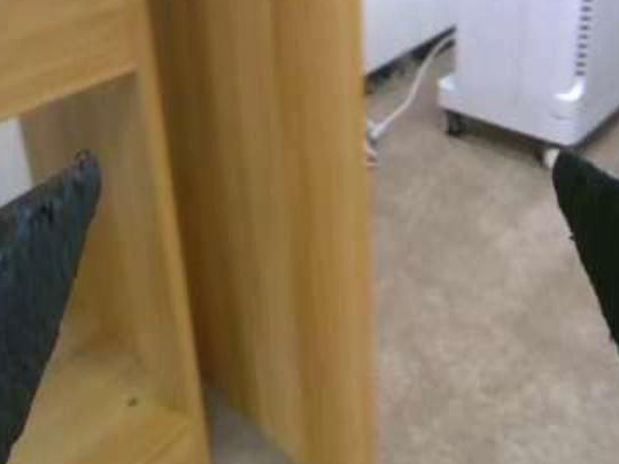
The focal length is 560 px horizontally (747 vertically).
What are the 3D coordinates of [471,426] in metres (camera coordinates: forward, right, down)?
(0.708, 0.198, 0.178)

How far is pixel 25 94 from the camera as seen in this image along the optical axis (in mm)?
411

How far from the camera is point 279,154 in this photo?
0.520 metres

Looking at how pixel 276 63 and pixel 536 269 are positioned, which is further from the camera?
pixel 536 269

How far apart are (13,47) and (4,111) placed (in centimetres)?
3.7

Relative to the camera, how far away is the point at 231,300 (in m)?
0.671

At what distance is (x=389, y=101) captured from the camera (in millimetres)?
1487

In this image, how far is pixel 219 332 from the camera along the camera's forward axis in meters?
0.715

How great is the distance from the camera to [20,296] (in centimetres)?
8.5

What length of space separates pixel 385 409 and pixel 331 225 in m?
0.304

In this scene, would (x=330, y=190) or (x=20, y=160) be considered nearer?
(x=330, y=190)

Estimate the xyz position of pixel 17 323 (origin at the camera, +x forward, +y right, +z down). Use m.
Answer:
(0.085, -0.045, 0.011)

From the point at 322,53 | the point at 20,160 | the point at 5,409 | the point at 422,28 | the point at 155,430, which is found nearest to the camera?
the point at 5,409

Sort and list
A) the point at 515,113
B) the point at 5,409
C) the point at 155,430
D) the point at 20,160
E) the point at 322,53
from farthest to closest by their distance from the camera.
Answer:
the point at 515,113 > the point at 20,160 > the point at 155,430 > the point at 322,53 > the point at 5,409

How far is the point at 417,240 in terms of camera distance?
3.297 feet

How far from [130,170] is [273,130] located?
0.150m

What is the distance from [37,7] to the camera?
1.317 ft

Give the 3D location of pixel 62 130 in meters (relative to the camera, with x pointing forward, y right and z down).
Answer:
(0.636, -0.293, -0.091)

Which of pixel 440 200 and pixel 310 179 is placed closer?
pixel 310 179

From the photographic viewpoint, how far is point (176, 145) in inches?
25.55

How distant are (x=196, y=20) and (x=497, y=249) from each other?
0.632 meters

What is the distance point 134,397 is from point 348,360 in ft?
0.892

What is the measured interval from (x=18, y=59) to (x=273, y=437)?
0.451 meters
